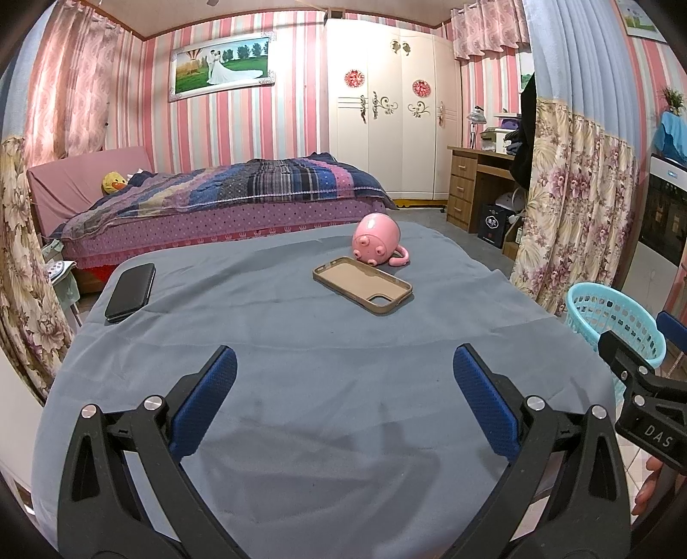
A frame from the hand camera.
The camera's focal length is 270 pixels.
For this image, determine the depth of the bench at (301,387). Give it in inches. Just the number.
9.1
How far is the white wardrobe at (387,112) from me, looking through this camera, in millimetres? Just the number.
2373
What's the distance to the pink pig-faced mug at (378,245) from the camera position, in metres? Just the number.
0.425
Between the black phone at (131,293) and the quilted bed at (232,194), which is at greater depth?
quilted bed
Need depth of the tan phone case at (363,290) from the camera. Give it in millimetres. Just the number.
377
